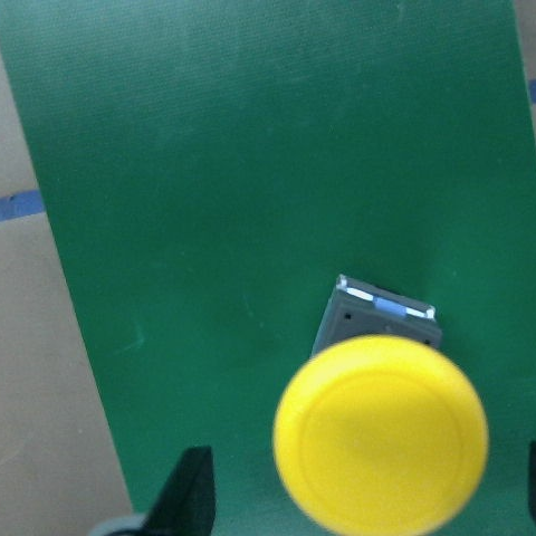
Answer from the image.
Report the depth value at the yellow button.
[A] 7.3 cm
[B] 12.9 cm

B

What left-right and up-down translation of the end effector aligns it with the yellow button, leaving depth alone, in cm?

0.1 cm to the right, then 2.0 cm up

